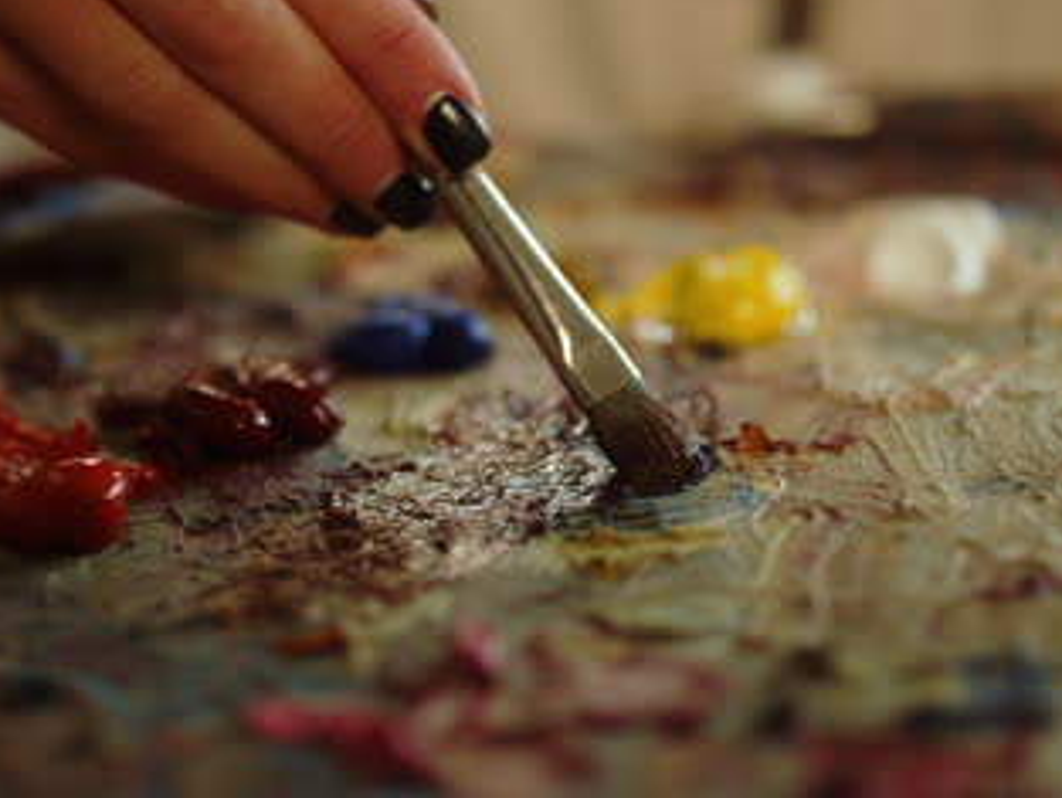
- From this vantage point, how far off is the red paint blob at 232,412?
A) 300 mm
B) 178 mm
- A
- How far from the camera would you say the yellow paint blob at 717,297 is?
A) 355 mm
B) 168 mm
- A
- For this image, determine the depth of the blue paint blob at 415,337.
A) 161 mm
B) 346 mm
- B
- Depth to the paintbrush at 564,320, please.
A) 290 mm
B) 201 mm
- A
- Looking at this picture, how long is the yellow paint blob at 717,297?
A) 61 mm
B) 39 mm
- B
